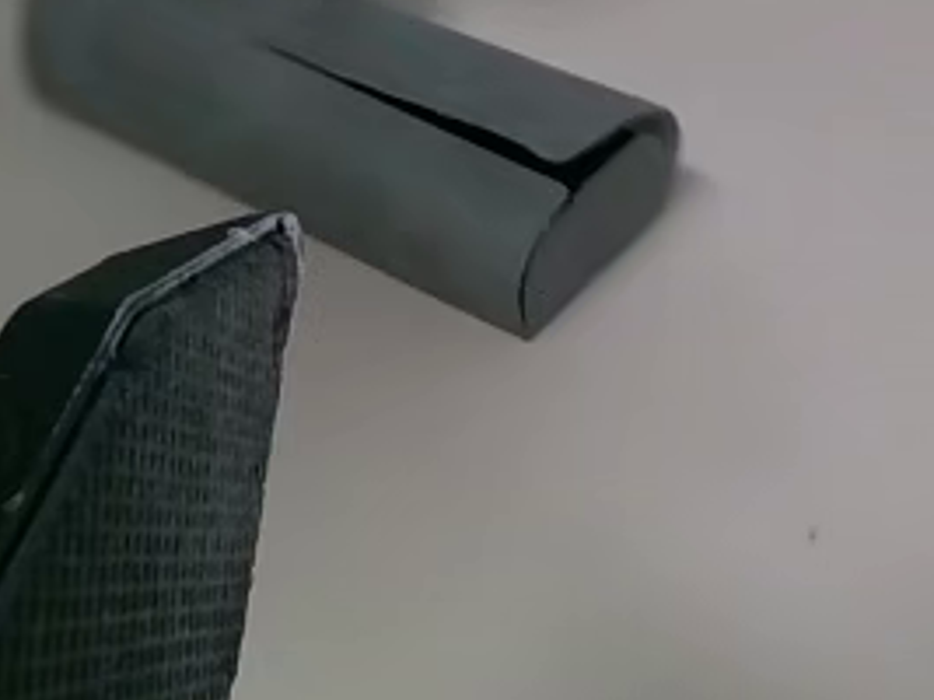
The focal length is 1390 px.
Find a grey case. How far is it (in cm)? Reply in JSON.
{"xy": [477, 173], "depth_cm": 27.3}
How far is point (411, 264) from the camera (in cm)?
28.4
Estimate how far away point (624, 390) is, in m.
0.27
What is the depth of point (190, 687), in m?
0.07
